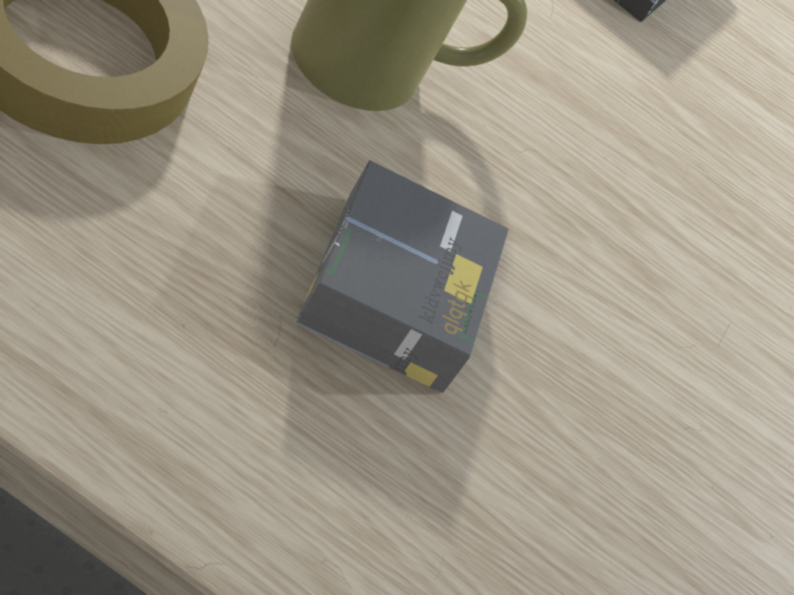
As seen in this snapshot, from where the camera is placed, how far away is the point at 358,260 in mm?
671

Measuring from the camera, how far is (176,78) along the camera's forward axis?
2.306ft

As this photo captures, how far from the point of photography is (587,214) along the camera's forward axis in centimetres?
79.1

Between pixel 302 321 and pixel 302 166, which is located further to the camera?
pixel 302 166

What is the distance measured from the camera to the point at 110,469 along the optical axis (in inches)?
23.71

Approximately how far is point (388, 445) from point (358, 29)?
8.04 inches

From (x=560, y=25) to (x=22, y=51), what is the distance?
0.324 meters

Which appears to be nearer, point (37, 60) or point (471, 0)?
point (37, 60)

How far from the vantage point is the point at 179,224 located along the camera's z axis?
686mm

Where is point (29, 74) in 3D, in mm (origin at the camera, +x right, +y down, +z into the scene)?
(-158, -96, 671)

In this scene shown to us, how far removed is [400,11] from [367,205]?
9.7cm

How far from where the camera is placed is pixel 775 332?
0.792 m

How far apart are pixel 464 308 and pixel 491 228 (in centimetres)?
5.3

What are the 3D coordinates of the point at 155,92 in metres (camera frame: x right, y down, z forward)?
(-0.107, -0.091, 0.693)

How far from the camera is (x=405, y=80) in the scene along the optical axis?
764mm

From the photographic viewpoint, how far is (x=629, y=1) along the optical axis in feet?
2.953

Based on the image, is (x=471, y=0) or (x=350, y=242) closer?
(x=350, y=242)

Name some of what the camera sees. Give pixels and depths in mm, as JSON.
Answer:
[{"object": "box", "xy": [405, 277], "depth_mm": 676}]
